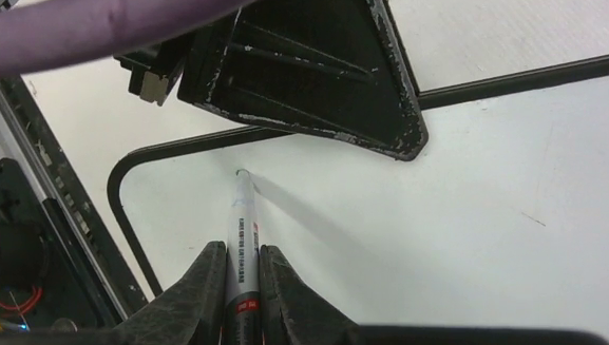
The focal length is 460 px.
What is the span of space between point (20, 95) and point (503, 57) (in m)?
0.45

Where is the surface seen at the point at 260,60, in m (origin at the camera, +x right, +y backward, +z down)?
(-0.014, -0.142, -0.034)

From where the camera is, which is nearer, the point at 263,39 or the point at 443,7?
the point at 263,39

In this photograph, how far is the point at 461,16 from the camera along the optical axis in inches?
14.25

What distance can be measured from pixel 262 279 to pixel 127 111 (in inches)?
13.65

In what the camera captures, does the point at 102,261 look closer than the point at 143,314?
No

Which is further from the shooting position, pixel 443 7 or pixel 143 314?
pixel 443 7

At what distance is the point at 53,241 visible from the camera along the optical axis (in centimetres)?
40.3

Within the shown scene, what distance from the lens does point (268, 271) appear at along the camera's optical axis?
113 mm

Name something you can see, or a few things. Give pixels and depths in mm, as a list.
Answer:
- marker [242,210]: 153 mm

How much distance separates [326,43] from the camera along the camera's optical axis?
143mm

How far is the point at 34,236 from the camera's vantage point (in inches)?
15.36

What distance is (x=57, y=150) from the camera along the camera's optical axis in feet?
1.42

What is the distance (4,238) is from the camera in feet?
1.16

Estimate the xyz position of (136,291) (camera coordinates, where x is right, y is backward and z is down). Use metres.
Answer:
(-0.152, -0.396, 0.108)

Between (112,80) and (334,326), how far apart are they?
405mm

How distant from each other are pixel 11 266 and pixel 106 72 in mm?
196

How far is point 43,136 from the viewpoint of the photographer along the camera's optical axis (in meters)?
0.44
